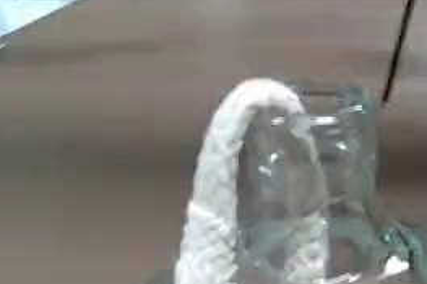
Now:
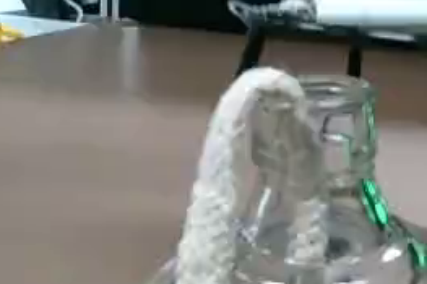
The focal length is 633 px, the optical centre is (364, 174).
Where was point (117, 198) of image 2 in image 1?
[324, 41]
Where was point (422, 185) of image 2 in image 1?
out of view
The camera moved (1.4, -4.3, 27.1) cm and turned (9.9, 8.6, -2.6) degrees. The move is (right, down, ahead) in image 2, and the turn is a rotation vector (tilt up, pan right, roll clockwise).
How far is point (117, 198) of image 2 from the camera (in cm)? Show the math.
In image 1: (324, 41)
Lens distortion: small
Corrected for the turn = (324, 41) rotated by (-9.9, -8.6, 2.6) degrees = (232, 147)
Shift in x = 232 - 117 = 115 px
Pixels from centre = 232 - 364 = -132 px
Depth = (focal length * move right - pixels from centre * move ahead) / shift = (633 * 1.4 - (-132) * 27.1) / 115 = (886.2 - (-3577.2)) / 115 = 4463.4 / 115 = 38.8 cm
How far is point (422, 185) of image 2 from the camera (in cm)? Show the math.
In image 1: out of view, so can't triangulate
Estimated depth ~ 48.3 cm
